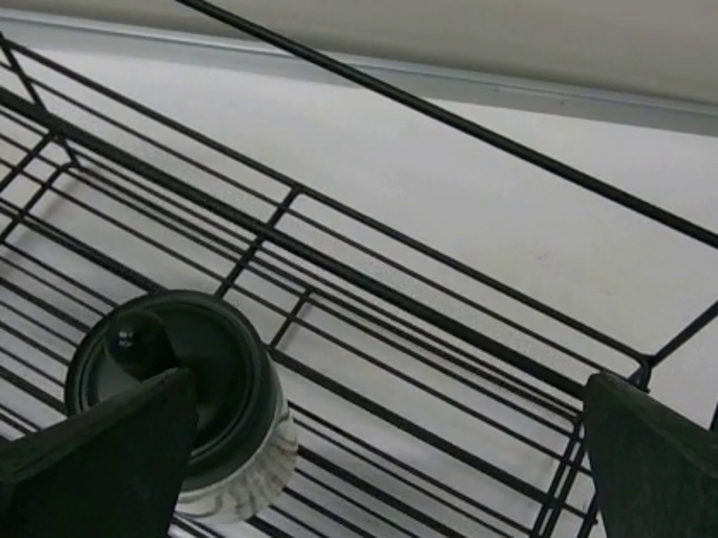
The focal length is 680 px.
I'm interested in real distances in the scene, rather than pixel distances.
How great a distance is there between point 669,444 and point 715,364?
1.429ft

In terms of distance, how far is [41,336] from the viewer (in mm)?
479

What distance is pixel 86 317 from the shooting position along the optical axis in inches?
19.11

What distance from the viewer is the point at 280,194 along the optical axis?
0.535 meters

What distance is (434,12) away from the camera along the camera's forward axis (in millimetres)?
560

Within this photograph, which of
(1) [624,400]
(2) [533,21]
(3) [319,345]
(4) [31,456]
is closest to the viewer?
(4) [31,456]

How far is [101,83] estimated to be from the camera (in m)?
0.584

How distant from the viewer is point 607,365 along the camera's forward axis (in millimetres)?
470

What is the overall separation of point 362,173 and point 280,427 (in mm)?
329

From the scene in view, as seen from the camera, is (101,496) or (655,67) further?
(655,67)

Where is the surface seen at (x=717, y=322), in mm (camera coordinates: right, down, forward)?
(270, 40, 484)

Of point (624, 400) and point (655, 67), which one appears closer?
point (624, 400)

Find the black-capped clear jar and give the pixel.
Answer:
(230,374)

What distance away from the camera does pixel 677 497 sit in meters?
0.090

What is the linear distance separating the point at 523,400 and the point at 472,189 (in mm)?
176

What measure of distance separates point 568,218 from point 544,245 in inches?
1.33

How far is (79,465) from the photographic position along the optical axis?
4.01 inches

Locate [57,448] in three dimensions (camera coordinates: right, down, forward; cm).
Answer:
(-4.4, 2.6, 10.0)
